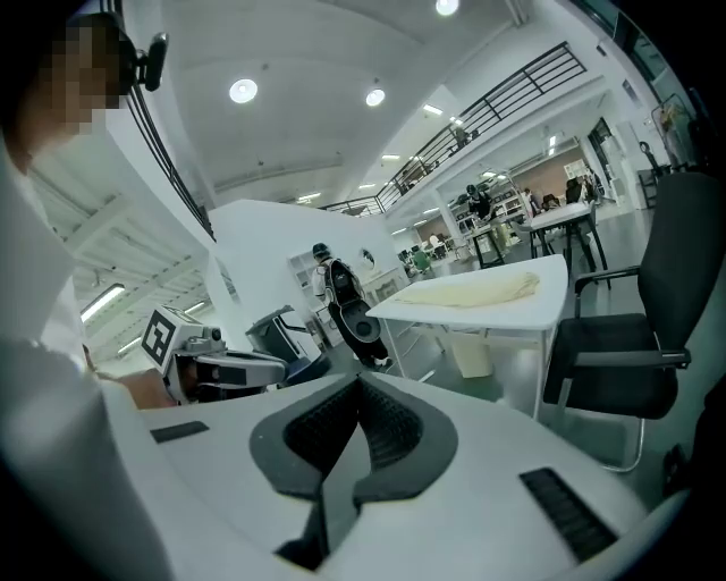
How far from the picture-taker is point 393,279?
14.072 ft

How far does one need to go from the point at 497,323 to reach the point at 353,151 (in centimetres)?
808.2

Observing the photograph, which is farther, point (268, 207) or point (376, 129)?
point (376, 129)

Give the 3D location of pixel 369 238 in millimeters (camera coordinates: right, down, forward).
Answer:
(250, -1287, 4494)

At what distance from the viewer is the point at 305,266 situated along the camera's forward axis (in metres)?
3.379

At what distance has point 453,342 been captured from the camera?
1.076 meters

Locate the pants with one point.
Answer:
(475, 291)

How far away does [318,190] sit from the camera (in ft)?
26.516

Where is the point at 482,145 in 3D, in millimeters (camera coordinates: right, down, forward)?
(3028, -3481, 2960)

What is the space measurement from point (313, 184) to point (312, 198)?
2.626 feet

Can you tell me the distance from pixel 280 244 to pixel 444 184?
4.916m

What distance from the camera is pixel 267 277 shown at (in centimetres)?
314.6

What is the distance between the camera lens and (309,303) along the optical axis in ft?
10.870

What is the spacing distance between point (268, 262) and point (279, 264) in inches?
9.17

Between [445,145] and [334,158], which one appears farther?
[334,158]

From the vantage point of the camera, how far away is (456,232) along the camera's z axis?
4.643 metres

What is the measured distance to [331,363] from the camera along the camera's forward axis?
2507 millimetres

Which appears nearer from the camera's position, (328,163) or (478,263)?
(478,263)

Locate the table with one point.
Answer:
(556,306)
